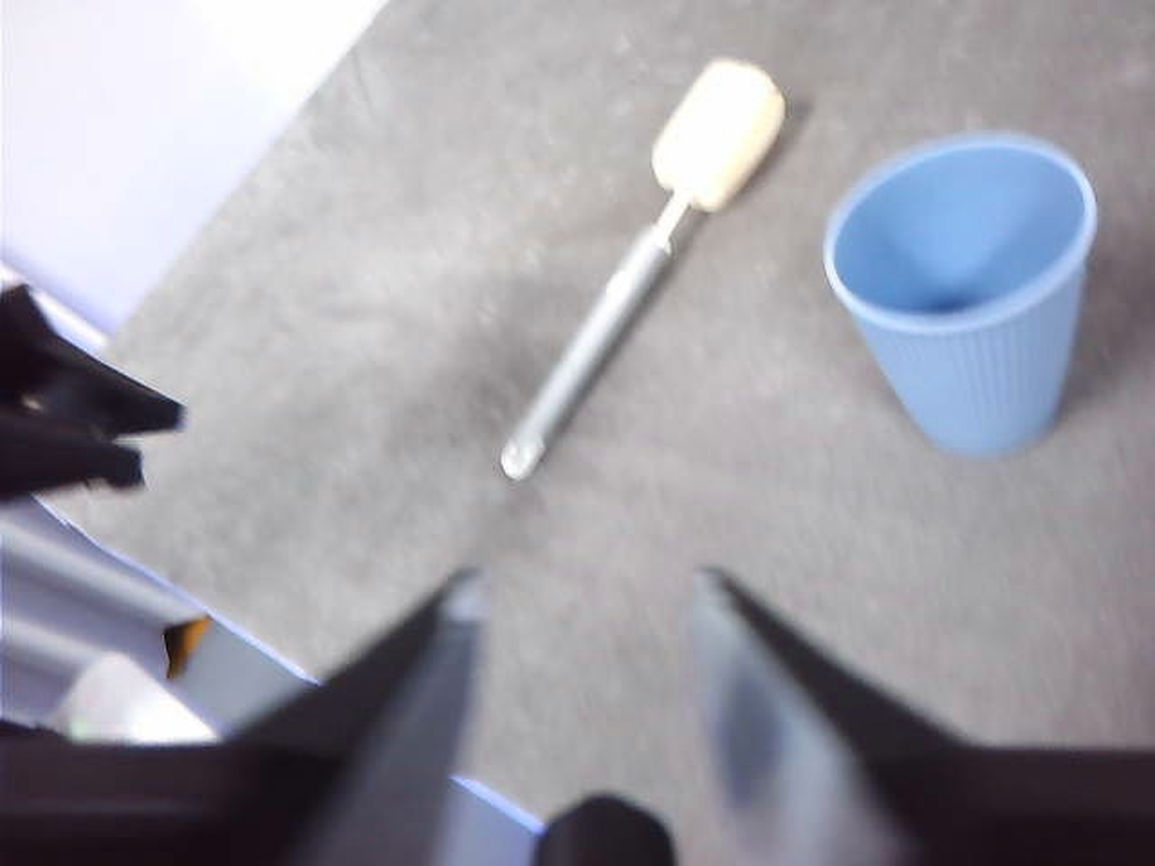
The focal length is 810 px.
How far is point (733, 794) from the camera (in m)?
0.11
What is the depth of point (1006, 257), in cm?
31.0
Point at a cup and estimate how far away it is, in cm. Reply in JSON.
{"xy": [957, 248], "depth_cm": 32.0}
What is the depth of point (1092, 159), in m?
0.38
